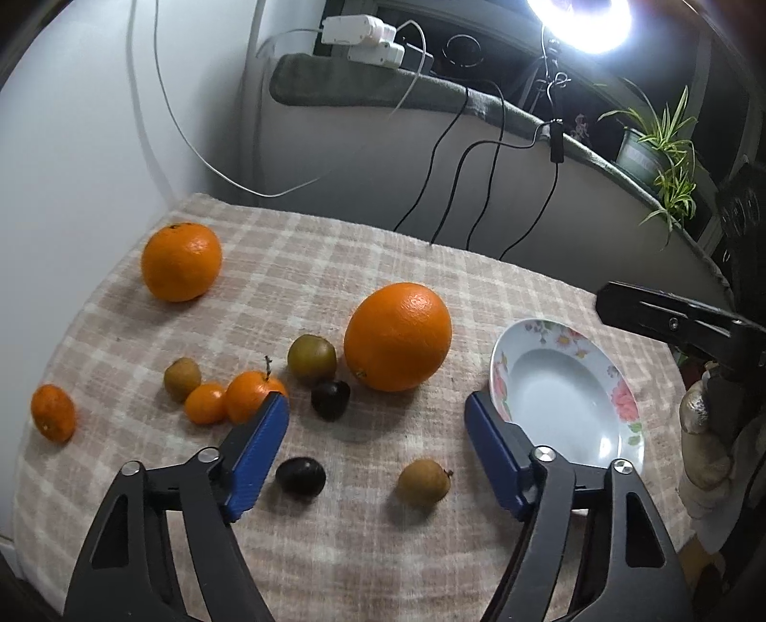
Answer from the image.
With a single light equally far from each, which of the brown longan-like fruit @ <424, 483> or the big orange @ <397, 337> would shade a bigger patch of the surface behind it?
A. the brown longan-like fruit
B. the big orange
B. the big orange
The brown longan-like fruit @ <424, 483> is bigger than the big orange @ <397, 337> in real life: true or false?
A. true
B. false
B. false
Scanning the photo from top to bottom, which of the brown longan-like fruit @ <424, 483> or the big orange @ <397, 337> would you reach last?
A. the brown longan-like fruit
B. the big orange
A. the brown longan-like fruit
